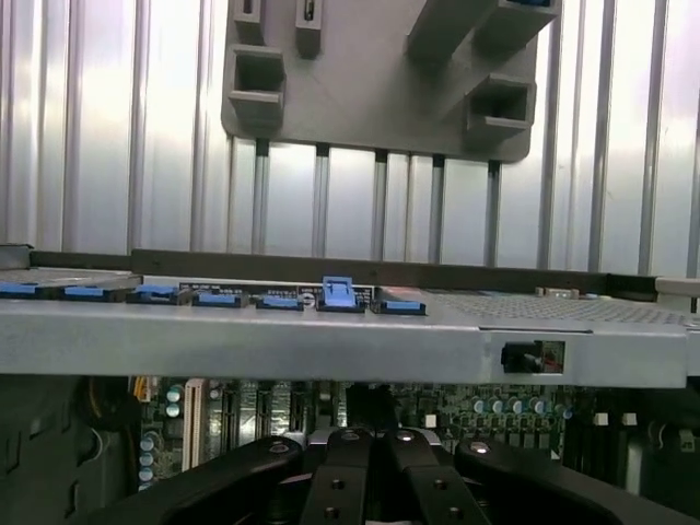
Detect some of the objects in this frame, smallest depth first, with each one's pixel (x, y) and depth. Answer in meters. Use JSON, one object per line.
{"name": "blue plastic latch", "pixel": [70, 291], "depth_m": 0.133}
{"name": "blue plastic latch", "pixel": [201, 298], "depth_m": 0.139}
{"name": "blue plastic latch", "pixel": [156, 290], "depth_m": 0.140}
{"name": "blue plastic latch", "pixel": [278, 302], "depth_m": 0.142}
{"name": "blue plastic latch", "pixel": [391, 305], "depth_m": 0.144}
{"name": "blue plastic latch", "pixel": [337, 292], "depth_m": 0.156}
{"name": "green circuit board", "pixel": [235, 413], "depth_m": 0.267}
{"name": "gray plastic bracket", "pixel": [448, 78], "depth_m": 0.292}

